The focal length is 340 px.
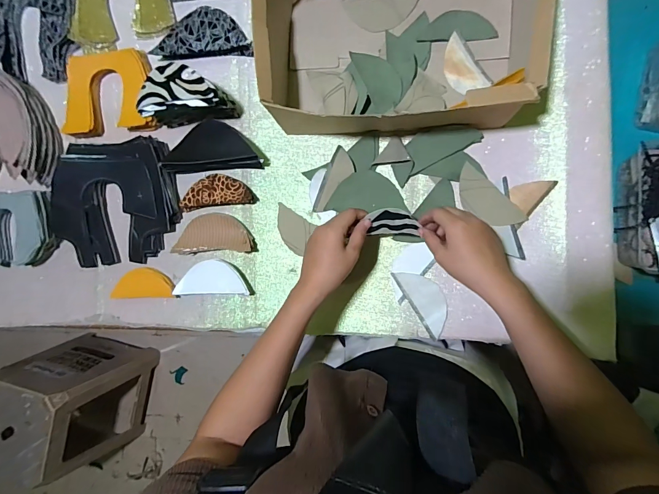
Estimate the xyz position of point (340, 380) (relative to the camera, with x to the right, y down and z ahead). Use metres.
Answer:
(0.012, 0.135, 0.349)

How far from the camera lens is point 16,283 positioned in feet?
1.957

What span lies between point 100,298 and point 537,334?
62.4 cm

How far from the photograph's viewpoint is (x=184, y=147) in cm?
50.5

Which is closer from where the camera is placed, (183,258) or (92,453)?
(183,258)

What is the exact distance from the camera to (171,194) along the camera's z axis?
53.5 centimetres

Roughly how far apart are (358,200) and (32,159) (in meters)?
0.518

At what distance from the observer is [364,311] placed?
505mm

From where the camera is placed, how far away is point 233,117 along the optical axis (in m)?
0.533

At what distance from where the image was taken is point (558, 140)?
0.456 m

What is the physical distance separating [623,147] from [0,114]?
99.2cm

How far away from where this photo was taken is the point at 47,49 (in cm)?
55.2

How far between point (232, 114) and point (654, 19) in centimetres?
70.5

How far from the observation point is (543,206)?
46.1 cm

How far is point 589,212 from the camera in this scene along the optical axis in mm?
444

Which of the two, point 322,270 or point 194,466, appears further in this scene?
point 322,270

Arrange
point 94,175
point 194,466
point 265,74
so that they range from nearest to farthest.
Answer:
point 194,466 → point 265,74 → point 94,175

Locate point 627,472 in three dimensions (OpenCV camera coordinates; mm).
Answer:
(245, 185, 282)

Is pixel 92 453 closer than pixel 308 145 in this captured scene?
No

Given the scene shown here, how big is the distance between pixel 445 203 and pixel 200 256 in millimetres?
385

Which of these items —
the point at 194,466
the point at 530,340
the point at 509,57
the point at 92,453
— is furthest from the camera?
the point at 92,453

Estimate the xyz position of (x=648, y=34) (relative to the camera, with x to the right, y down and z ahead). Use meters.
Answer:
(0.529, -0.353, 0.569)

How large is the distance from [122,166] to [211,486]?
46.8 cm
